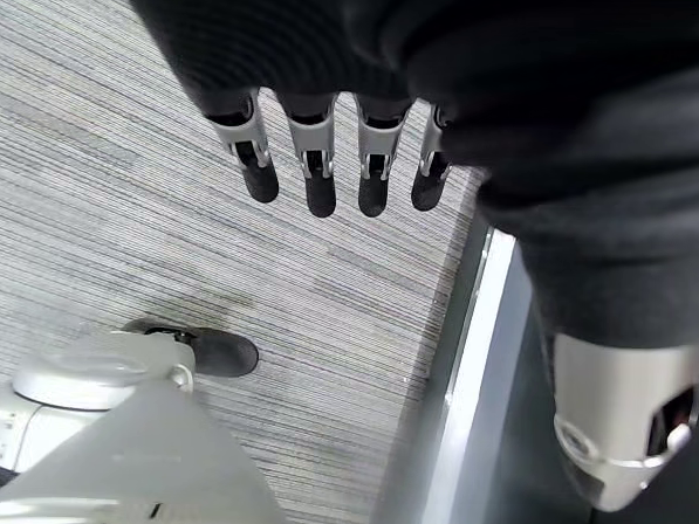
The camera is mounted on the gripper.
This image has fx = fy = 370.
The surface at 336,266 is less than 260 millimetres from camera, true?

No

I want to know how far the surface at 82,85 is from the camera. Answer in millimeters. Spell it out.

Five hundred twenty-six millimetres

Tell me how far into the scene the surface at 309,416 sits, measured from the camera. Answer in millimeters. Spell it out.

Five hundred fifty-five millimetres

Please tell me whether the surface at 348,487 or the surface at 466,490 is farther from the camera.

The surface at 348,487

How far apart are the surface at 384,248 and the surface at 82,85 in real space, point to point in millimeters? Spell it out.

Four hundred ninety millimetres

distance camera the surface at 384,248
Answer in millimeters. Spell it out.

Six hundred thirty-nine millimetres

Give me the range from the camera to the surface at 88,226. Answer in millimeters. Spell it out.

Five hundred one millimetres

